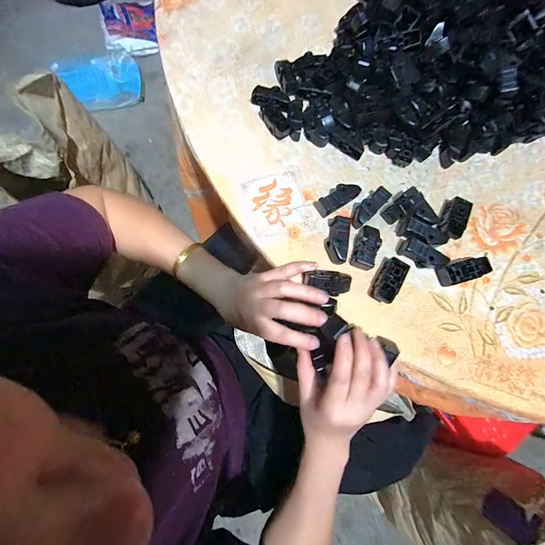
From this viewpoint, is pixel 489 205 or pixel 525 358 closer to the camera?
pixel 525 358

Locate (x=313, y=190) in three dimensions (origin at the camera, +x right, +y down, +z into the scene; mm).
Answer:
(48, -96, 331)

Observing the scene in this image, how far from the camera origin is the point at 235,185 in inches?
12.81

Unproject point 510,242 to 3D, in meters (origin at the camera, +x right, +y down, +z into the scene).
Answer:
(0.276, -0.034, 0.326)

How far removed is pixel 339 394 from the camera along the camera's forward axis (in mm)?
264

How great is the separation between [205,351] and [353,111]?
38.5 centimetres

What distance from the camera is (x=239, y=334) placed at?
497 millimetres

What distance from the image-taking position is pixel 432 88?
0.32 metres

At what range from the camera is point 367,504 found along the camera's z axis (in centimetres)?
87.4

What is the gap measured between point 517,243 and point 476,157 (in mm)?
115

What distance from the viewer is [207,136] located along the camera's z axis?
1.096 feet

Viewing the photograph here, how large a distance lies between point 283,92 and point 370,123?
0.11 metres

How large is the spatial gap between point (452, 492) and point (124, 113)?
1567 mm

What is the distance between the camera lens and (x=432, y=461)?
0.61 meters

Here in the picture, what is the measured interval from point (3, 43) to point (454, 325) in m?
1.85

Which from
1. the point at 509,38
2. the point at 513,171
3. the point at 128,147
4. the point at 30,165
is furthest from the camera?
the point at 128,147

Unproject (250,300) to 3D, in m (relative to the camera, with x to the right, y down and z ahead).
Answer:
(-0.022, 0.028, 0.286)

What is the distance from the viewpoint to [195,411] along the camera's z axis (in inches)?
12.16

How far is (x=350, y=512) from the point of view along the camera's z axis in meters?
0.89

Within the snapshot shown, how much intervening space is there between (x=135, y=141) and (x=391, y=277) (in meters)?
1.22

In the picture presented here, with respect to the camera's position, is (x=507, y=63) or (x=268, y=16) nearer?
(x=507, y=63)

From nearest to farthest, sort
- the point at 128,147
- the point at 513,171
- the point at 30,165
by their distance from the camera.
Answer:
the point at 513,171 → the point at 30,165 → the point at 128,147

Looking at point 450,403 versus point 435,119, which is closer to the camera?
point 435,119
